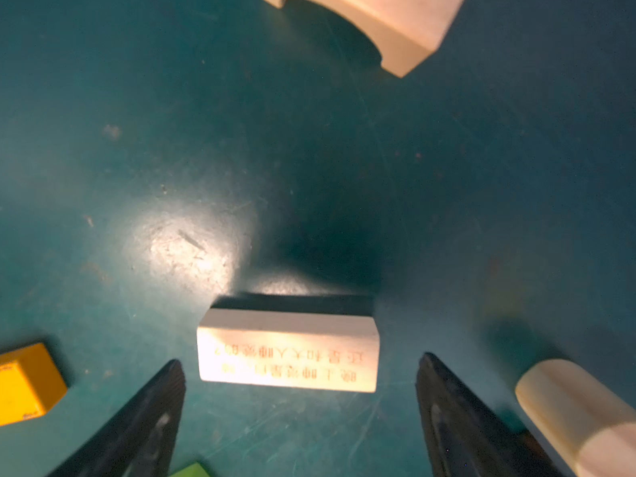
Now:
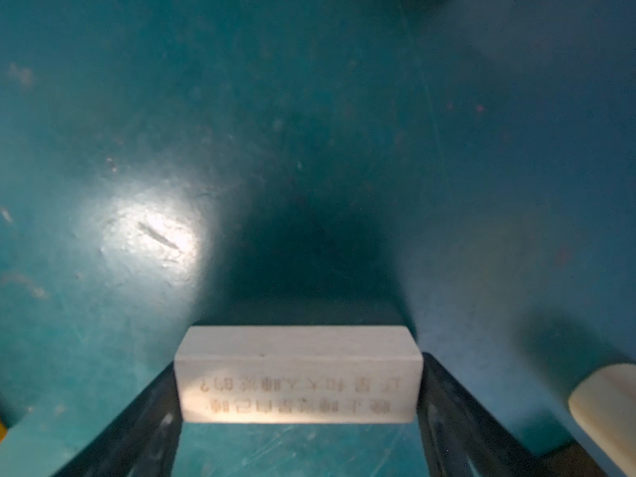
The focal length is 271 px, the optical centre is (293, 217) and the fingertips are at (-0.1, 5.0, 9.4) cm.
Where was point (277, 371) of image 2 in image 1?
[271, 342]
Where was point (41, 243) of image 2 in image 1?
[110, 243]
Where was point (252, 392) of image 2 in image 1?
[252, 358]
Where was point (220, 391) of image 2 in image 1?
[228, 355]
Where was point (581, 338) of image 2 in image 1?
[520, 335]
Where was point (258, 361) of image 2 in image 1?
[257, 334]
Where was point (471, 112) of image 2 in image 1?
[412, 158]
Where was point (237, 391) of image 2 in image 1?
[241, 356]
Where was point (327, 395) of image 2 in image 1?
[308, 364]
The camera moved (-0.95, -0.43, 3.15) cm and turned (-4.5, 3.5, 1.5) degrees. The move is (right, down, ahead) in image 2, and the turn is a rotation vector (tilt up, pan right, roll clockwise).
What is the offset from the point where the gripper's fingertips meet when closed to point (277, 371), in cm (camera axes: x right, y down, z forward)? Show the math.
Same point in image 1: (271, 342)
Lens distortion: small
With the camera's turn undone = (271, 342) rotated by (4.5, -3.5, -1.5) degrees = (258, 318)
Disparity in y = 318 - 371 = -53 px
Pixels from centre = 318 - 217 = 101 px
Depth = (focal length · move down - pixels from centre · move ahead) / disparity = (271 · (-0.43) - 101 · 3.15) / (-53) = (-116.53 - 318.15) / (-53) = -434.68 / (-53) = 8.2 cm
Right of the camera ≈ -0.5 cm
Down from the camera ≈ 4.4 cm
From the fingertips = (right, down, depth) - fingertips = (-0.5, 4.4, 8.2) - (-0.1, 5.0, 9.4) = (-0.4, -0.6, -1.2) cm
Between the fingers? maybe
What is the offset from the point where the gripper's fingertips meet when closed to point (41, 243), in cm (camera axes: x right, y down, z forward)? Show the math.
Same point in image 1: (110, 243)
Lens distortion: small
With the camera's turn undone = (110, 243) rotated by (4.5, -3.5, -1.5) degrees = (86, 227)
Disparity in x = 86 - 41 = 45 px
Pixels from centre = 86 - 293 = -207 px
Depth = (focal length · move right - pixels from centre · move ahead) / disparity = (271 · (-0.95) - (-207) · 3.15) / 45 = (-257.45 - (-652.05)) / 45 = 394.6 / 45 = 8.8 cm
Right of the camera = (x - centre x) · depth / focal length = (41 - 293) · 8.8 / 271 = -8.2 cm
Down from the camera = (y - centre y) · depth / focal length = (243 - 217) · 8.8 / 271 = 0.8 cm
From the fingertips = (right, down, depth) - fingertips = (-8.2, 0.8, 8.8) - (-0.1, 5.0, 9.4) = (-8.1, -4.2, -0.6) cm
Between the fingers? no
